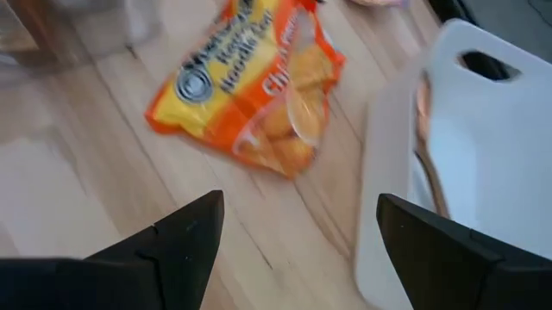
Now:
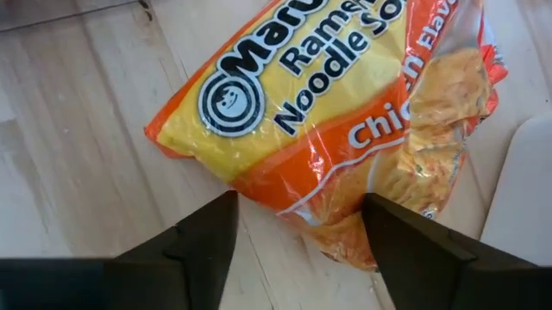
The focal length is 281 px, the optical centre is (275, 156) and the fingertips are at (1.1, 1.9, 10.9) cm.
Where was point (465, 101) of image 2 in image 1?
[317, 71]
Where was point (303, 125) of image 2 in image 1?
[235, 88]
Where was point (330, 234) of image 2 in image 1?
[270, 151]
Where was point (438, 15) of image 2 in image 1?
[289, 27]
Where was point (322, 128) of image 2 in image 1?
[245, 88]
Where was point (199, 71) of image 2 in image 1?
[171, 74]
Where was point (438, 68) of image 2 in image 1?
[298, 56]
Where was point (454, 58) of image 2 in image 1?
[306, 50]
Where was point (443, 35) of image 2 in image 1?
[296, 38]
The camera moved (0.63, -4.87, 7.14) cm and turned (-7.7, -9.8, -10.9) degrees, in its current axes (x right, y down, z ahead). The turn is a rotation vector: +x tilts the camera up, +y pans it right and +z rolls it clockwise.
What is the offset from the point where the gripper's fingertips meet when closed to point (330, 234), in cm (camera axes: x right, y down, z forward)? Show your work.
Match in image 1: (270, 151)
Lens distortion: small
Without the rotation = (270, 151) rotated by (7.7, 9.8, 10.9) degrees = (323, 117)
Parallax in y = 117 - 234 = -117 px
Pixels from centre = 117 - 156 = -39 px
Depth = (focal length × move down - pixels from centre × move ahead) / parallax = (281 × (-4.87) - (-39) × 7.14) / (-117) = (-1368.47 - (-278.46)) / (-117) = -1090.01 / (-117) = 9.3 cm
Right of the camera = (x - centre x) × depth / focal length = (330 - 275) × 9.3 / 281 = 1.8 cm
Down from the camera = (y - centre y) × depth / focal length = (234 - 156) × 9.3 / 281 = 2.6 cm
From the fingertips = (right, down, depth) - fingertips = (1.8, 2.6, 9.3) - (1.1, 1.9, 10.9) = (0.7, 0.7, -1.6) cm
Would the fingertips close on that exact spot? yes
